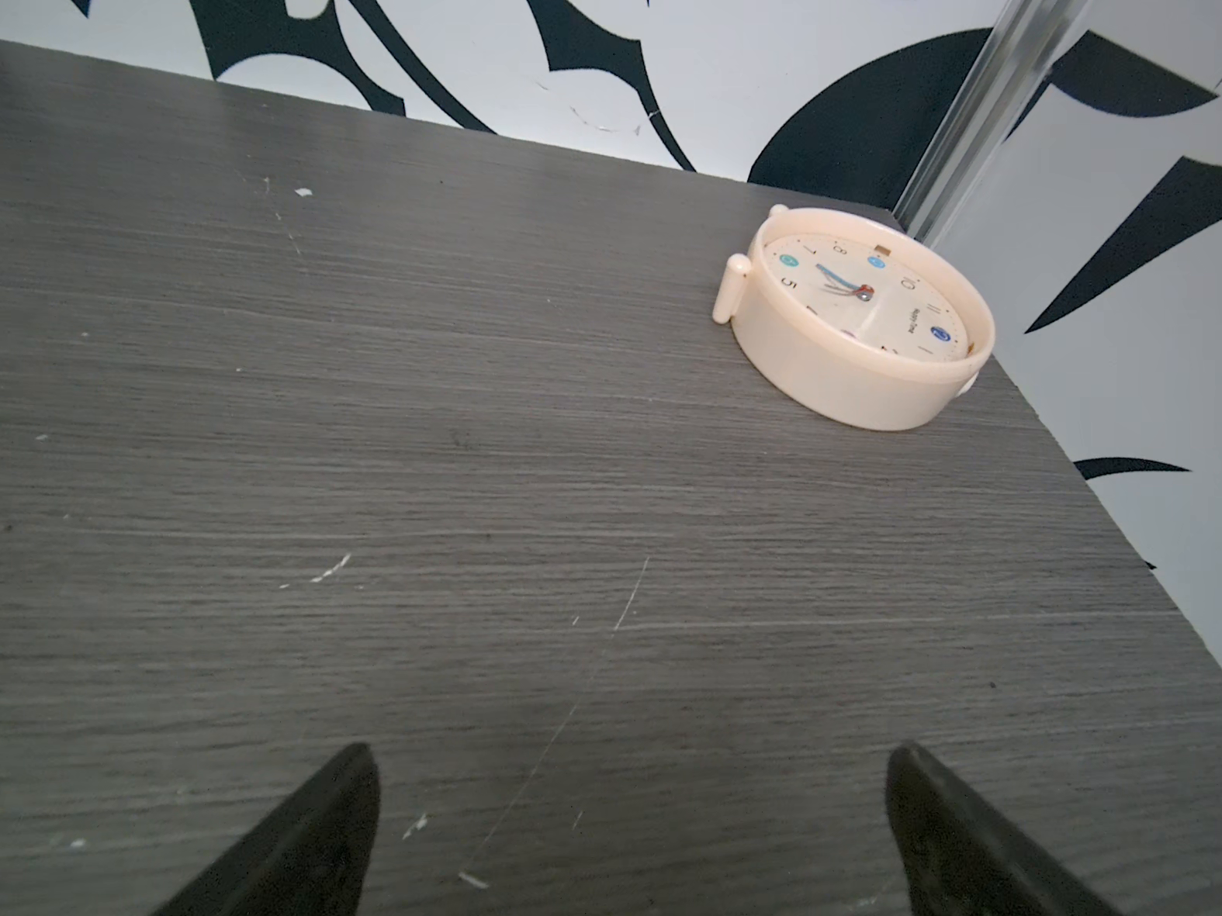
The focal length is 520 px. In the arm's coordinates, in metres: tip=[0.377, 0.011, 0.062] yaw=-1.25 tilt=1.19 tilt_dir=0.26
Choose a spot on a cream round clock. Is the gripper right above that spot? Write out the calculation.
Cream round clock: pixel (898, 308)
Where the gripper would land: (608, 819)
Offset right in the picture ≈ 0.123 m
Offset up in the picture ≈ 0.188 m
Picture right, in the arm's axes = (cos(yaw), sin(yaw)) = (cos(-1.25), sin(-1.25)) = (0.315, -0.949)
Picture up, in the arm's axes = (-sin(yaw), cos(yaw)) = (0.949, 0.315)
Move = offset right × picture right + offset up × picture up = 0.123 × (0.315, -0.949) + 0.188 × (0.949, 0.315) = (0.217, -0.058) m
New position = tip + move = (0.377, 0.011) + (0.217, -0.058) = (0.594, -0.047) m
Length of the move = √(0.217² + (-0.058)²) = 0.225 m
Lined up (within 0.02 m)? 0.225 ≥ 0.02, so no
